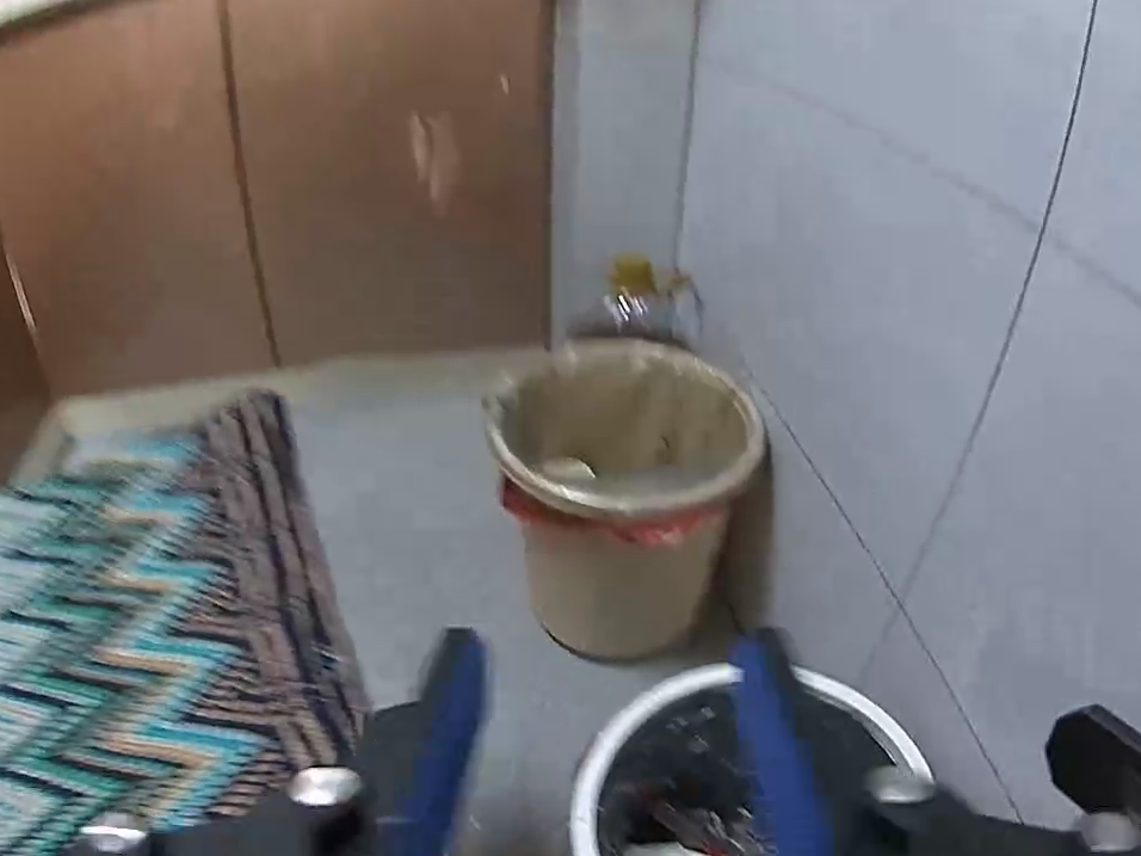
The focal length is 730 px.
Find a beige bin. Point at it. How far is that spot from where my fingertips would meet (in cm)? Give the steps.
Where the fingertips would meet: pixel (612, 643), depth ≈ 13.1 cm
Beige bin: pixel (624, 511), depth ≈ 61.5 cm
Ahead = object depth − fingertip depth = 61.5 − 13.1 = 48.4 cm
Right of the fingertips ≈ 1.0 cm
Down from the fingertips ≈ 1.4 cm
Distance = √(ahead² + right² + down²) = √(48.4² + 1.0² + 1.4²) = 48.4 cm
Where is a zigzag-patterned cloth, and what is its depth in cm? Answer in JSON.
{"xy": [4, 642], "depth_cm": 24.1}
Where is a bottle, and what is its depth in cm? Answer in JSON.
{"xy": [642, 296], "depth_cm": 84.3}
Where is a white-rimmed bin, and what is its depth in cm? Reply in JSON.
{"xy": [624, 798], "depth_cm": 47.2}
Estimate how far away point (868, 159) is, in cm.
47.9
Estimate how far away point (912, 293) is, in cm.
45.6
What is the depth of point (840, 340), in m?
0.558
